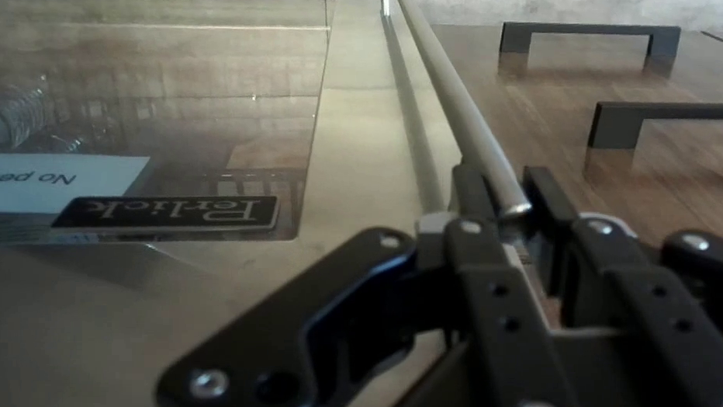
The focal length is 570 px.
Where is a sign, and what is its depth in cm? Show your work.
Location: (94, 213)
Endpoints: (60, 214), (277, 212)
Size in pixels = √((277 - 60)² + (214 - 212)²) = 217 px
Physical size ≈ 8.1 cm
Depth = focal length × physical size / size in pixels = 570 × 8.1 / 217 = 21.3 cm
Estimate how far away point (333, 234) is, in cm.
20.4
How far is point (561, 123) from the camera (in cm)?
46.6
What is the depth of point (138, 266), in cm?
18.1
